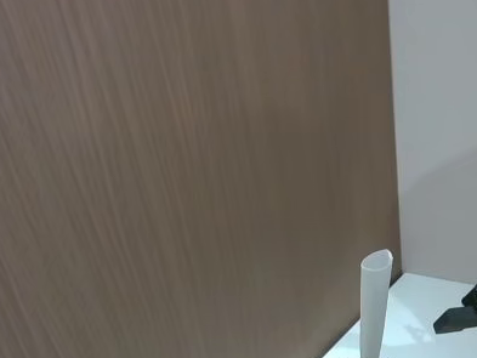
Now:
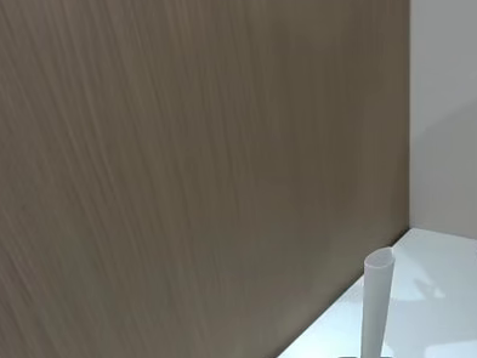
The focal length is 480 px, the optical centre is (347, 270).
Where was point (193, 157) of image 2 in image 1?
[198, 232]
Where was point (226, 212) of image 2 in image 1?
[228, 277]
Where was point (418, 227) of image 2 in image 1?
[410, 272]
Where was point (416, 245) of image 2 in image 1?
[408, 290]
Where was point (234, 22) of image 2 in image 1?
[232, 116]
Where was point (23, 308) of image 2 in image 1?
out of view
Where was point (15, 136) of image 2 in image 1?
[52, 233]
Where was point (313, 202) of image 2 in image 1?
[308, 259]
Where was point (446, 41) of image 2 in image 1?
[425, 108]
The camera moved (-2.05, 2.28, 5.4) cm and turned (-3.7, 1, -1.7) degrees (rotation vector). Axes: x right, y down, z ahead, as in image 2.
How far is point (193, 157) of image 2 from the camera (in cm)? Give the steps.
Match in image 1: (198, 232)
Lens distortion: small
With the camera's turn undone = (198, 232) rotated by (3.7, -1, 1.7) degrees = (189, 196)
Parallax in y = 196 − 157 = 39 px
Pixels from centre = 196 − 270 = -74 px
Depth = (focal length × move down − pixels from centre × move ahead) / parallax = (480 × 2.28 − (-74) × 5.4) / 39 = (1094.4 − (-399.6)) / 39 = 1494 / 39 = 38.3 cm
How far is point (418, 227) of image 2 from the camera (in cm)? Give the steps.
Match in image 1: (410, 272)
Lens distortion: small
With the camera's turn undone = (410, 272) rotated by (3.7, -1, 1.7) degrees = (402, 243)
Parallax in x = 402 − 418 = -16 px
Pixels from centre = 402 − 347 = 55 px
Depth = (focal length × move right − pixels from centre × move ahead) / parallax = (480 × (-2.05) − 55 × 5.4) / (-16) = (-984 − 297) / (-16) = -1281 / (-16) = 80.1 cm
